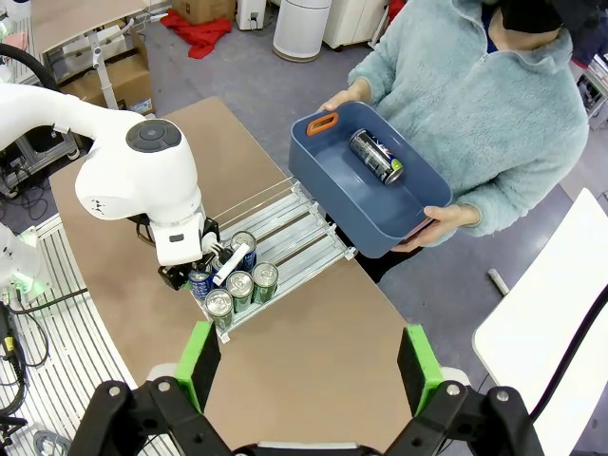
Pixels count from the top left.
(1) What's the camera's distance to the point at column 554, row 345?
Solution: 33.1 inches
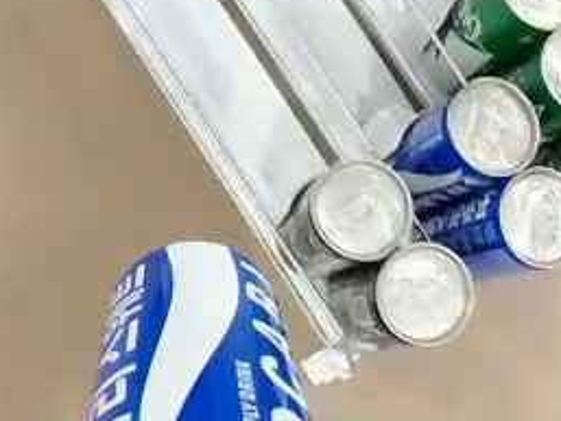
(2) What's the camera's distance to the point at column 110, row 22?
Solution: 20.0 inches
